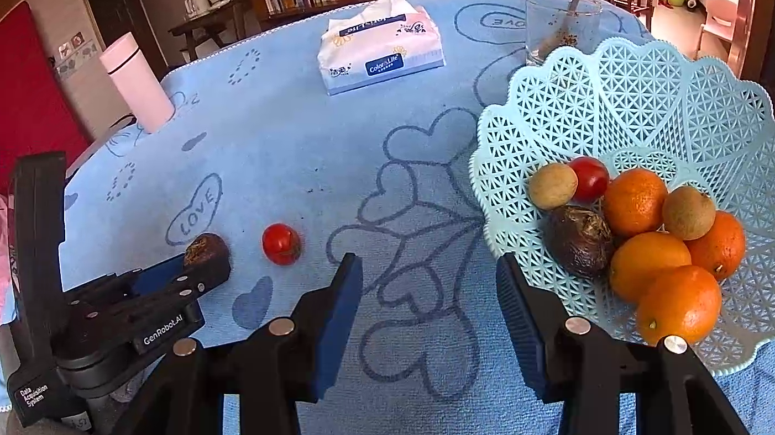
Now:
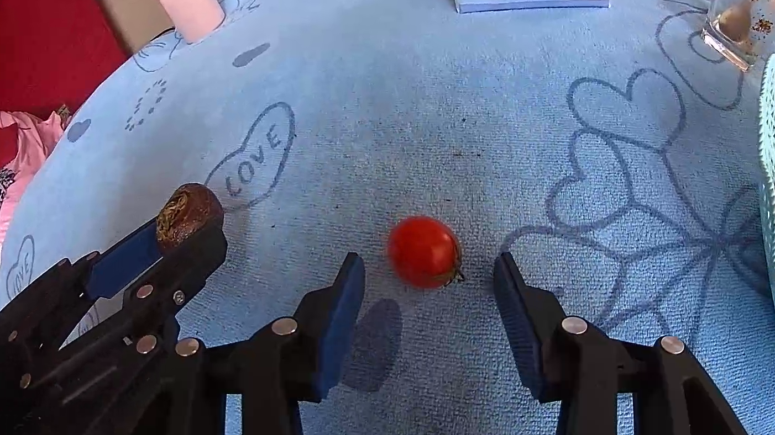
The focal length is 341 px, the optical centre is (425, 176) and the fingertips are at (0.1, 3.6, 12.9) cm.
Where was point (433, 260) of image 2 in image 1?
[280, 246]
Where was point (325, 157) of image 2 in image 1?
[237, 203]
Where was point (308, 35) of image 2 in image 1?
[232, 124]
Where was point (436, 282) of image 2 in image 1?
[285, 259]
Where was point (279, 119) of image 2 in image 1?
[212, 184]
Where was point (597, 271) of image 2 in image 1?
[384, 246]
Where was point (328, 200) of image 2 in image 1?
[238, 228]
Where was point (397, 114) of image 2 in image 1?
[277, 171]
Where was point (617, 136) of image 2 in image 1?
[413, 161]
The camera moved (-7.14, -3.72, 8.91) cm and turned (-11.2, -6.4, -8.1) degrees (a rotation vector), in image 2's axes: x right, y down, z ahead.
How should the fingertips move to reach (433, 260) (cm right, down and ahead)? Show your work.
Same point in image 1: (280, 246)
Lens distortion: too large to triangulate
Estimated depth: about 11.3 cm
Right of the camera = (x - centre x) * depth / focal length = (433 - 425) * 11.3 / 341 = 0.3 cm
Down from the camera = (y - centre y) * depth / focal length = (260 - 176) * 11.3 / 341 = 2.8 cm
From the fingertips = (right, down, depth) - fingertips = (0.3, 2.8, 11.3) - (0.1, 3.6, 12.9) = (0.2, -0.8, -1.6) cm
Between the fingers? maybe
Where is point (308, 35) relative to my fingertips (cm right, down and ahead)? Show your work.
Same point in image 1: (232, 124)
Lens distortion: too large to triangulate
Estimated depth: about 25.2 cm
Right of the camera: about -9.7 cm
Down from the camera: about -11.7 cm
From the fingertips = (right, down, depth) - fingertips = (-9.7, -11.7, 25.2) - (0.1, 3.6, 12.9) = (-9.8, -15.3, 12.3) cm
Between the fingers? no
